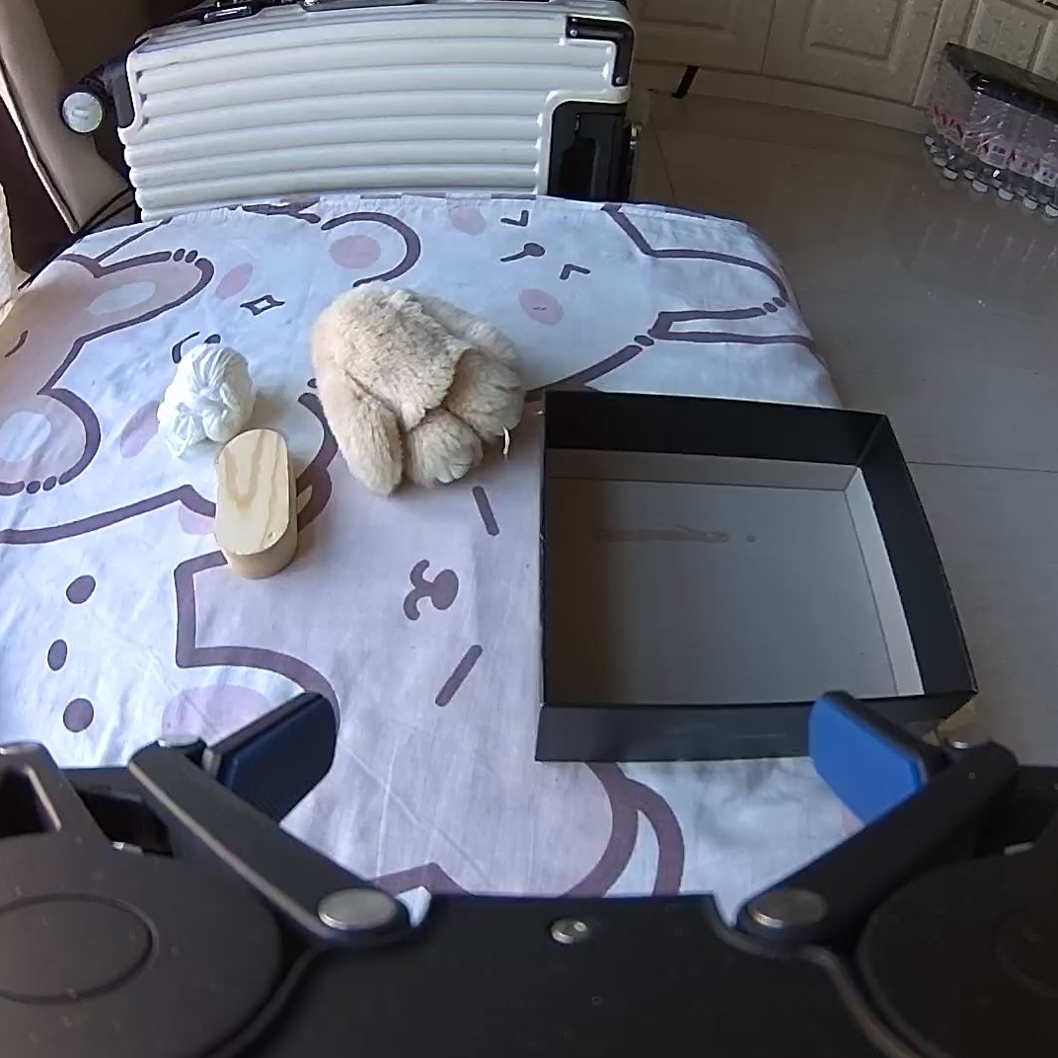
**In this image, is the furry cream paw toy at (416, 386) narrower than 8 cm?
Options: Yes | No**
No

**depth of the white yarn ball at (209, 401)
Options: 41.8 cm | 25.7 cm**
41.8 cm

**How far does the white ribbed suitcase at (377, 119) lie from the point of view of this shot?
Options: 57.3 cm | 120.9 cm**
57.3 cm

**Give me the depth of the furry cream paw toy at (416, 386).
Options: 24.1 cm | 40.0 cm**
40.0 cm

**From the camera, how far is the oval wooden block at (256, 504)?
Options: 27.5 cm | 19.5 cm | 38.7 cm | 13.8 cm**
38.7 cm

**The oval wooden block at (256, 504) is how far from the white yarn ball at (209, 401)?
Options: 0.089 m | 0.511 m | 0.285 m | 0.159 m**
0.089 m

